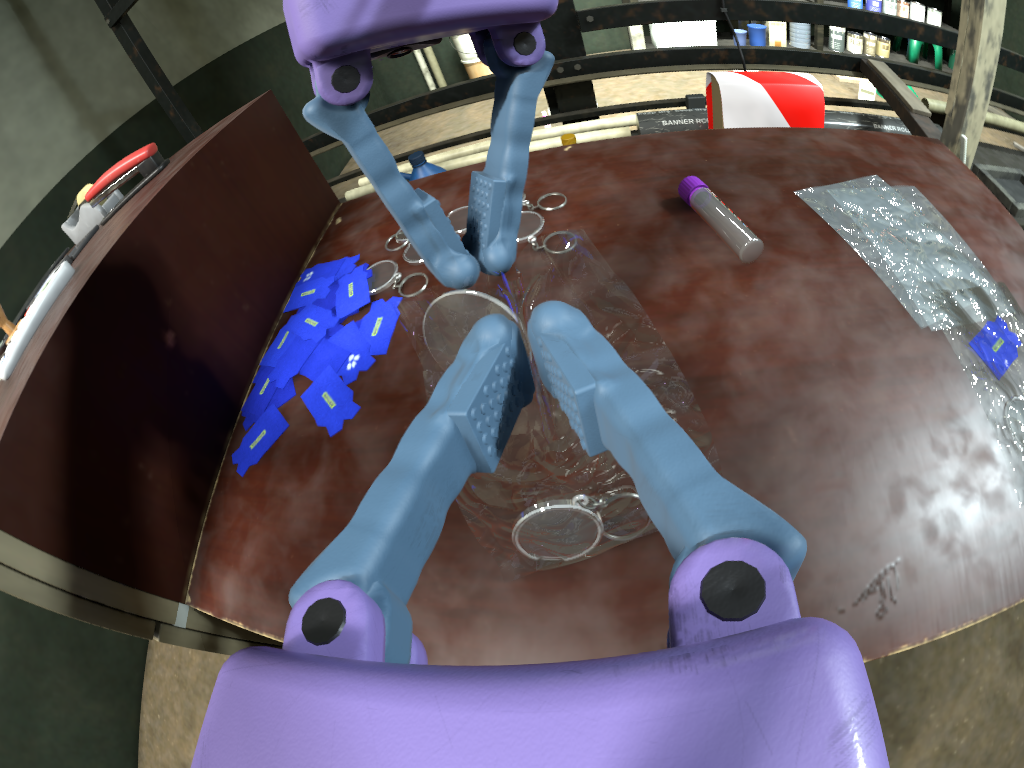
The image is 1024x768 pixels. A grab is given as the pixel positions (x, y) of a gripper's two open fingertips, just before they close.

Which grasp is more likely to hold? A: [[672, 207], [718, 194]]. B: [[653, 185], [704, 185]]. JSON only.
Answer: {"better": "A", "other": "misses"}

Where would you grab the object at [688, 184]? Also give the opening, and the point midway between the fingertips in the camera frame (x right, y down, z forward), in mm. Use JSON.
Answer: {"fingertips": [[668, 199], [721, 202]], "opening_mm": 51, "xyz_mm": [170, -170, 360]}

